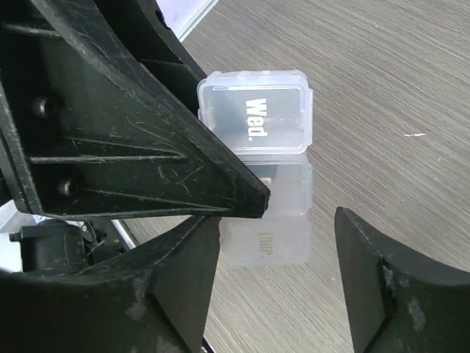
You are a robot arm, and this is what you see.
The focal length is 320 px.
Prompt: teleop here, will the container at column 255, row 112 fit between the pads at 5.4 cm open? Reply YES or NO.
Response: YES.

Prompt: What's the distance from my viewpoint to the container at column 255, row 112 (cm)?
Response: 11.1

